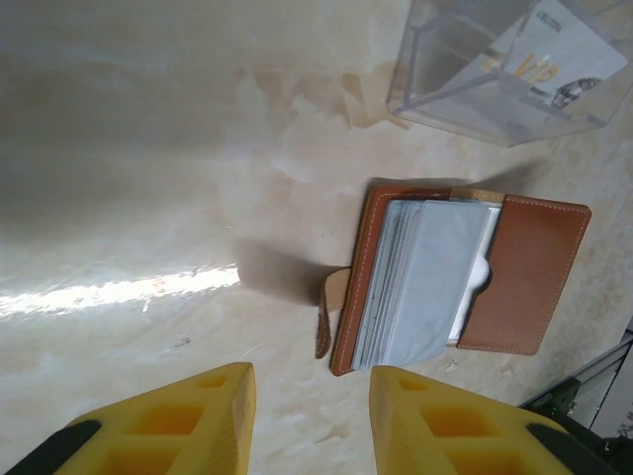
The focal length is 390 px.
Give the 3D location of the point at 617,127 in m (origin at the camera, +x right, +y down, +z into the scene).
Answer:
(0.245, -0.091, 0.307)

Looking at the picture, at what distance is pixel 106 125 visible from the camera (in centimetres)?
11.1

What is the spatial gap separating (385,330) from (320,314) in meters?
0.038

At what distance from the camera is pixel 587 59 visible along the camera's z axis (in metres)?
0.167

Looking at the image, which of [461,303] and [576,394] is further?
[576,394]

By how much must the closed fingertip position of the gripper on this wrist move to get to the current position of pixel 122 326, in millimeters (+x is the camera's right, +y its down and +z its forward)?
(-67, -4, 42)

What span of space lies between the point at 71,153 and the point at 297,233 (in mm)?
86

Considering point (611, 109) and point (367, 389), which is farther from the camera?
point (611, 109)

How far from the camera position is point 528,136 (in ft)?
0.733

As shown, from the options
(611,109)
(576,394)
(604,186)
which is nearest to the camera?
(611,109)

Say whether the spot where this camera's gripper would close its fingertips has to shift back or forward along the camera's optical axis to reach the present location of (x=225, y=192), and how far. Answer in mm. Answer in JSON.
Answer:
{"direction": "forward", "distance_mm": 46}

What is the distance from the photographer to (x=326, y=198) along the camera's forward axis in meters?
0.167

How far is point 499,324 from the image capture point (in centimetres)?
25.1

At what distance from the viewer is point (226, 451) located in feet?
0.220

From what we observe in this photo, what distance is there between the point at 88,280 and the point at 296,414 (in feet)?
0.433

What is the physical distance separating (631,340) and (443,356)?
537mm

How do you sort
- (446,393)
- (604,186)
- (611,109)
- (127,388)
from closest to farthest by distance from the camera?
(446,393) < (127,388) < (611,109) < (604,186)

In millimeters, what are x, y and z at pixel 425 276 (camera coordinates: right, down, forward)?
(60, 19, 203)

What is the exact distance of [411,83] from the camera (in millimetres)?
170

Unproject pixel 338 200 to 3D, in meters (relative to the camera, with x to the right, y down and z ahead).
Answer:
(0.013, -0.018, 0.171)

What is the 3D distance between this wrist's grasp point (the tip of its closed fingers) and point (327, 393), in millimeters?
133

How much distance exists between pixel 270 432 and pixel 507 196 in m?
0.185

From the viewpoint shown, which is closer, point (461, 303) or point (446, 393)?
point (446, 393)

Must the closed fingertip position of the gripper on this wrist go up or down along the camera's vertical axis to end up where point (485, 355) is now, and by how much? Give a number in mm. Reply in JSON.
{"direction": "down", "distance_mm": 61}

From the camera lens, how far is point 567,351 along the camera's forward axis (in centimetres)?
44.8

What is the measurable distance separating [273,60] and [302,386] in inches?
6.05

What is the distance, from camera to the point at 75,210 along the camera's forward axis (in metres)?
0.115
